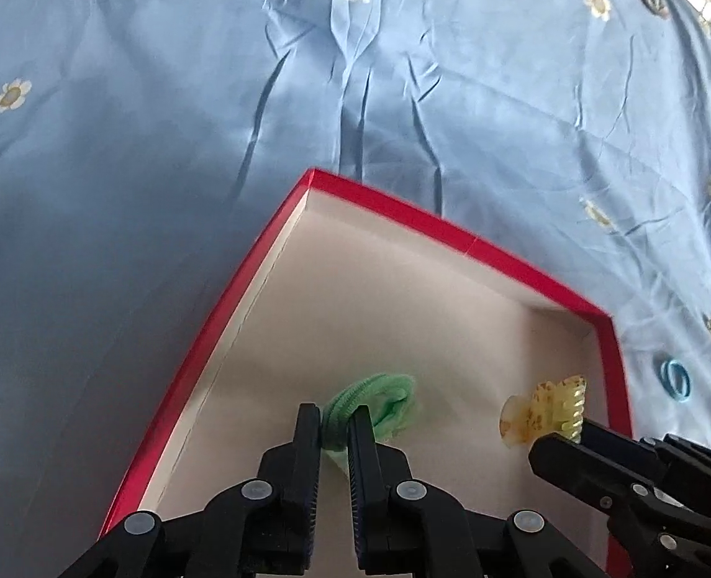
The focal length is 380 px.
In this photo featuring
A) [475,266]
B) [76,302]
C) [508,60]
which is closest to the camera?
[76,302]

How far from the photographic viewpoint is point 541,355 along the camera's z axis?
8.01 inches

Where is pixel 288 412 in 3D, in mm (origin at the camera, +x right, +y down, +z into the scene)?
(-26, 47, 141)

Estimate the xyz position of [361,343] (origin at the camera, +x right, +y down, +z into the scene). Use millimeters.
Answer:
(3, 24, 171)

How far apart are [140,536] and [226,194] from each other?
0.675 feet

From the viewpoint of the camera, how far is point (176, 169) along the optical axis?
0.226 meters

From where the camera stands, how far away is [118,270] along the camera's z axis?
0.538ft

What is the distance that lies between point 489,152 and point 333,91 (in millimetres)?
147

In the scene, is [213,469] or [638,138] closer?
[213,469]

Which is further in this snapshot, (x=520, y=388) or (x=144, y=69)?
(x=144, y=69)

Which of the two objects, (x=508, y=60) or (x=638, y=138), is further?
(x=638, y=138)

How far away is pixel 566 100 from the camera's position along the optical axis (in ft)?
1.142

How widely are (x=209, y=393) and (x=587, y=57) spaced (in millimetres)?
503

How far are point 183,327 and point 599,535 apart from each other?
0.229 meters

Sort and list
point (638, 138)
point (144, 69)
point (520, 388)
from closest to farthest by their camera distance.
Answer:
point (520, 388)
point (144, 69)
point (638, 138)

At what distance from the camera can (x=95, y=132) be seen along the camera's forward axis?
22.4 cm

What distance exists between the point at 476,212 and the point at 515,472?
175 millimetres

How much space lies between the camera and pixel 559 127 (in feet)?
1.159

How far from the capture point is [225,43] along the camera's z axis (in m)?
0.266

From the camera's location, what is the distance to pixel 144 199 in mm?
201

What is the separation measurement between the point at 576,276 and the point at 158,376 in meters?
0.271

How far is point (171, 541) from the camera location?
6.0 cm

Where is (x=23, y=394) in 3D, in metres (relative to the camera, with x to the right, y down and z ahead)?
(-0.139, 0.041, 0.111)
